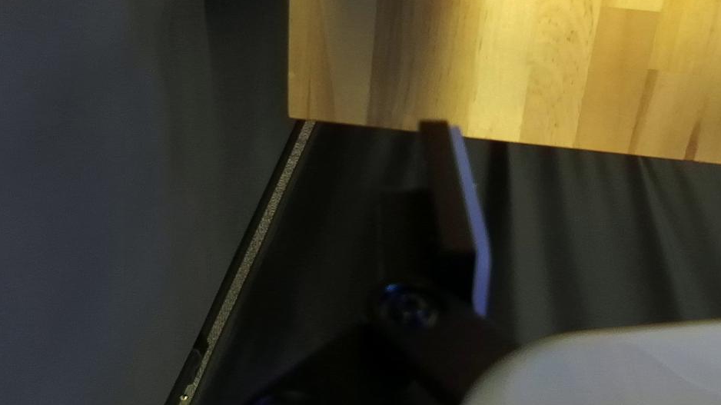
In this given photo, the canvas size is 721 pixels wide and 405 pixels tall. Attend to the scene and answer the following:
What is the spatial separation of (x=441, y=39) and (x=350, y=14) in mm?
59

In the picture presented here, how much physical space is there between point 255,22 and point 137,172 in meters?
0.24

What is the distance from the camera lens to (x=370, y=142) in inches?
30.20

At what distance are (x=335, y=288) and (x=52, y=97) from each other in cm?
33.9

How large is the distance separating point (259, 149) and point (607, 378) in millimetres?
728

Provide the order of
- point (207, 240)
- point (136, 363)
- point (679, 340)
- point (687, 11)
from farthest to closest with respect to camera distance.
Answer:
point (207, 240), point (136, 363), point (687, 11), point (679, 340)

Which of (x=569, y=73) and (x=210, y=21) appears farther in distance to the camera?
(x=210, y=21)

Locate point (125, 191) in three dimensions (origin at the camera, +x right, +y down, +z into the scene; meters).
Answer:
(-0.154, -0.007, 0.534)

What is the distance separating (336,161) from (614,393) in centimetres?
74.0

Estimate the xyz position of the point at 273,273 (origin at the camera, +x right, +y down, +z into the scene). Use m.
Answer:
(-0.078, 0.062, 0.729)

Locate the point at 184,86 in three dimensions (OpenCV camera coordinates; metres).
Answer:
(-0.131, -0.087, 0.603)

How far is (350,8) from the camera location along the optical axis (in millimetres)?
506

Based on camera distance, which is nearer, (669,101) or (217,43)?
(669,101)

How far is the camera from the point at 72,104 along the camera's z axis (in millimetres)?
456

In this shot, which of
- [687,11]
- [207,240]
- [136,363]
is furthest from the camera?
[207,240]

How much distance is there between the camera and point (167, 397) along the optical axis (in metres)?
0.66

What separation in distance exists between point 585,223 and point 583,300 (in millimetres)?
84

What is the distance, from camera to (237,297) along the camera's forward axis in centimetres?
72.4

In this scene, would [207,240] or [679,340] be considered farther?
[207,240]

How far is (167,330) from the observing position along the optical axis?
638 mm

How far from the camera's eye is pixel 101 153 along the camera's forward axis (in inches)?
19.53

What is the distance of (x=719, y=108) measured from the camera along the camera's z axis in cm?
50.1

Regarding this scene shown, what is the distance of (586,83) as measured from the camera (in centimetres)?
50.7
